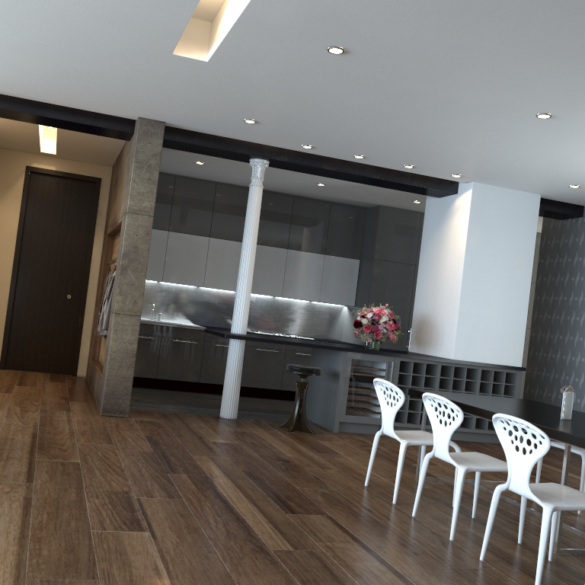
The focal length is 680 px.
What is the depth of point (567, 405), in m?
4.63
